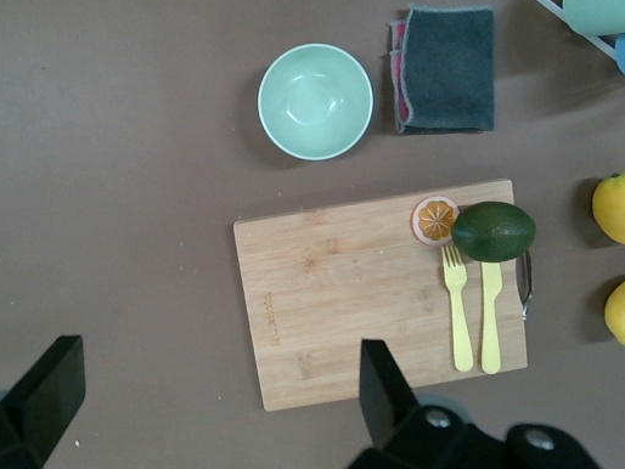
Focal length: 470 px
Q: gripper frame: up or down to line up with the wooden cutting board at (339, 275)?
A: You'd move down.
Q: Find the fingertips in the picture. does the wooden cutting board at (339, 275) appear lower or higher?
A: In the picture, the wooden cutting board at (339, 275) appears higher than the fingertips.
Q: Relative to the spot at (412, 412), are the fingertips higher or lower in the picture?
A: The fingertips are higher in the picture.
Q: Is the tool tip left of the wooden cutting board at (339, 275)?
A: Yes
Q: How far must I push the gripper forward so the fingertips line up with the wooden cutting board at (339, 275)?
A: It's 14.9 inches.
